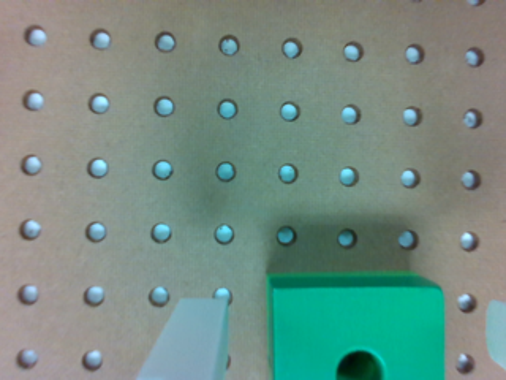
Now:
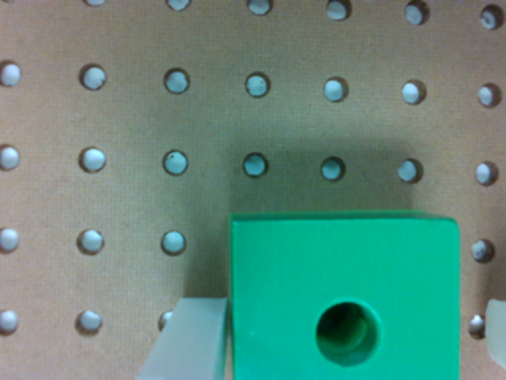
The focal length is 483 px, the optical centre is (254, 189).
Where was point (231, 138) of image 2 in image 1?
[267, 215]
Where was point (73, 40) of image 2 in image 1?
[148, 142]
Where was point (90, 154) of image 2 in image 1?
[159, 228]
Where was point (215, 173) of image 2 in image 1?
[255, 242]
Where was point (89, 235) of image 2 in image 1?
[158, 291]
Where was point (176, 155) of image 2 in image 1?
[224, 228]
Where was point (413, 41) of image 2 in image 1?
[409, 139]
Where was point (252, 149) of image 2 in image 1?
[283, 223]
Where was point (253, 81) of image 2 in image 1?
[285, 169]
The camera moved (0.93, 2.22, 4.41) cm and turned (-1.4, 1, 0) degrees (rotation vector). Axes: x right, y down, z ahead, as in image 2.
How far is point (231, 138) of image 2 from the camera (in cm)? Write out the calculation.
Match in image 1: (267, 215)
Lens distortion: small
With the camera's turn undone = (267, 215) rotated by (1.4, -1, 0) degrees = (259, 203)
Parallax in y = 203 - 138 = 65 px
Pixels from centre = 203 - 189 = 14 px
Depth = (focal length * move down - pixels from centre * move ahead) / parallax = (483 * 2.22 - 14 * 4.41) / 65 = (1072.26 - 61.74) / 65 = 1010.52 / 65 = 15.5 cm
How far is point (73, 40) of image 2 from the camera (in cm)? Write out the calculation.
Match in image 1: (148, 142)
Lens distortion: small
With the camera's turn undone = (148, 142) rotated by (1.4, -1, 0) degrees = (139, 130)
Parallax in y = 130 - 40 = 90 px
Pixels from centre = 130 - 189 = -59 px
Depth = (focal length * move down - pixels from centre * move ahead) / parallax = (483 * 2.22 - (-59) * 4.41) / 90 = (1072.26 - (-260.19)) / 90 = 1332.45 / 90 = 14.8 cm
